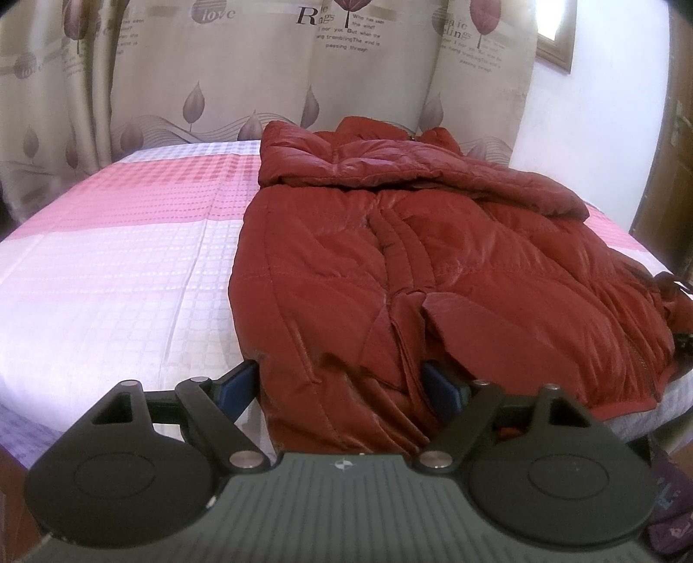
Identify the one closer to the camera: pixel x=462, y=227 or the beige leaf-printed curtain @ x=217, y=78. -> pixel x=462, y=227
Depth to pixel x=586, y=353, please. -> 14.3 centimetres
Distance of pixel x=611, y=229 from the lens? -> 55.2 centimetres
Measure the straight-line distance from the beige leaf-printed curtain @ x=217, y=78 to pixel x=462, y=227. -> 59.9 centimetres
